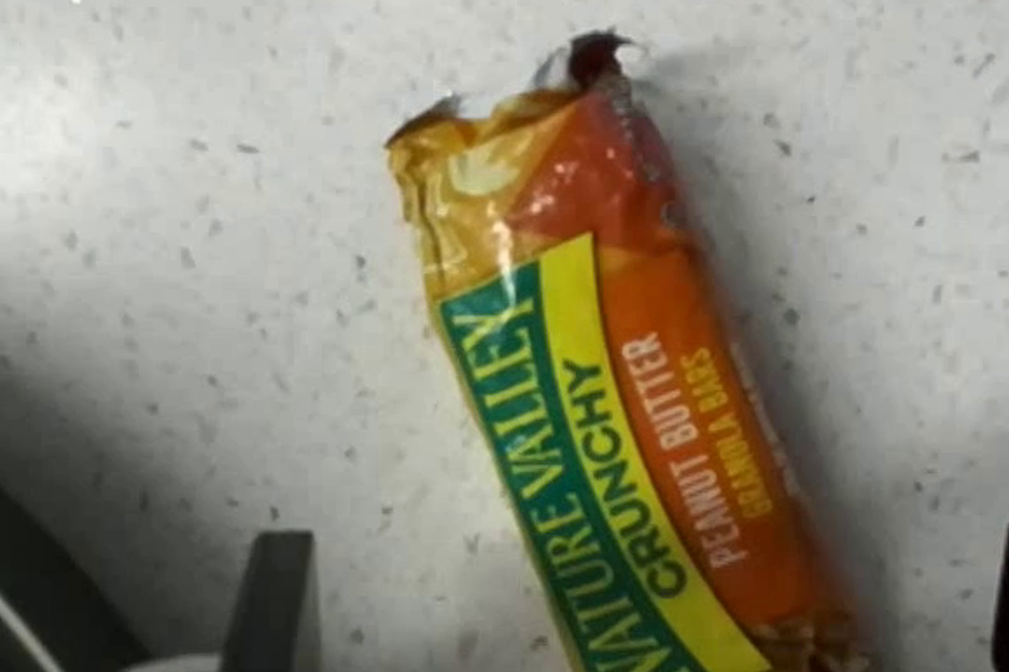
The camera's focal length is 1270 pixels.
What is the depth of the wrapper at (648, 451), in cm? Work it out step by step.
Physical size ≈ 3.7 cm
Endpoints: (515, 508), (760, 404)
Size in pixels = √((760 - 515)² + (508 - 404)²) = 266 px
Depth = focal length × physical size / size in pixels = 1270 × 3.7 / 266 = 17.7 cm
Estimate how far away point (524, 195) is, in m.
0.175
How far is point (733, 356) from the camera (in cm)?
17.5
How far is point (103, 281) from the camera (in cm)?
21.1
